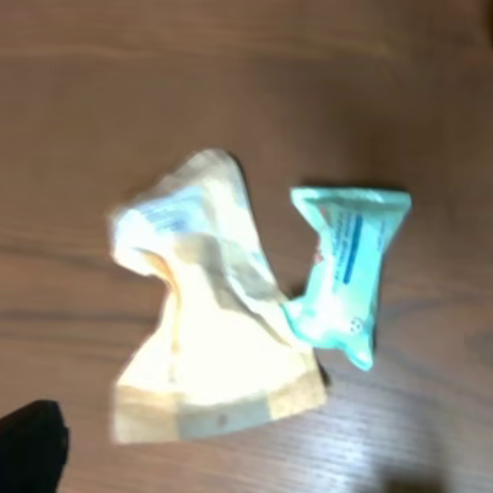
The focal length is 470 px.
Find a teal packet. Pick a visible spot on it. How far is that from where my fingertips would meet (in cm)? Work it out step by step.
Where the fingertips would meet: at (277, 428), depth ≈ 9.5 cm
Teal packet: at (354, 216), depth ≈ 33.4 cm
Ahead = object depth - fingertip depth = 33.4 - 9.5 = 23.9 cm
Right of the fingertips ≈ 5.2 cm
Down from the fingertips ≈ -6.6 cm
Total distance = √(ahead² + right² + down²) = √(23.9² + 5.2² + (-6.6)²) = 25.3 cm
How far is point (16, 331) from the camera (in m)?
0.436
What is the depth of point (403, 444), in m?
0.355
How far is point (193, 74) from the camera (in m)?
0.410
